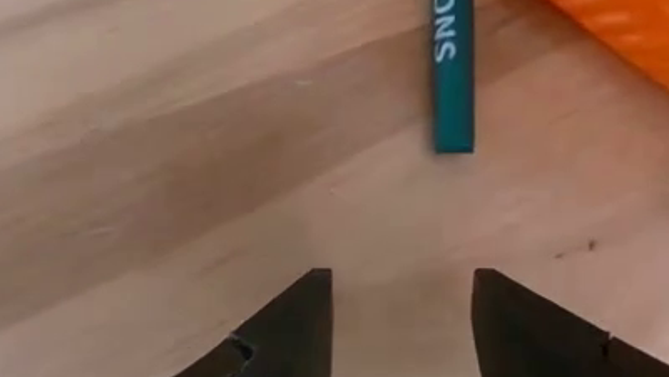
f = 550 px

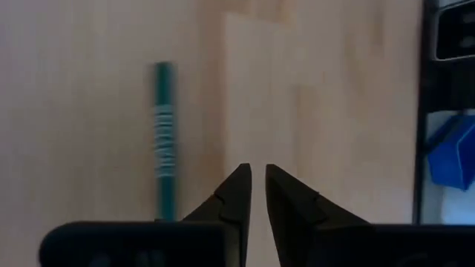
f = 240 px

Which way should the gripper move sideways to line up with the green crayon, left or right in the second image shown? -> left
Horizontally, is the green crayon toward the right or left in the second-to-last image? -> right
